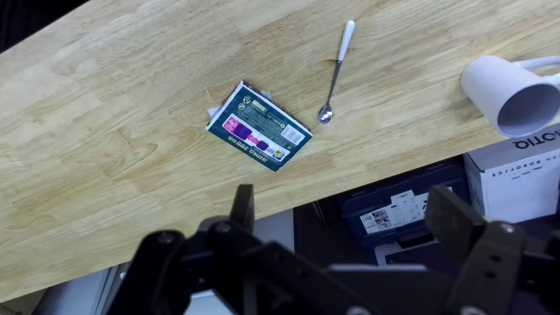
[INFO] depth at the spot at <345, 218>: 1.115 m
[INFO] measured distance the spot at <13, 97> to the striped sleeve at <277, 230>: no striped sleeve visible
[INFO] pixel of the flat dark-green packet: <259, 131>
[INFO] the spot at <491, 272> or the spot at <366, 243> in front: the spot at <491, 272>
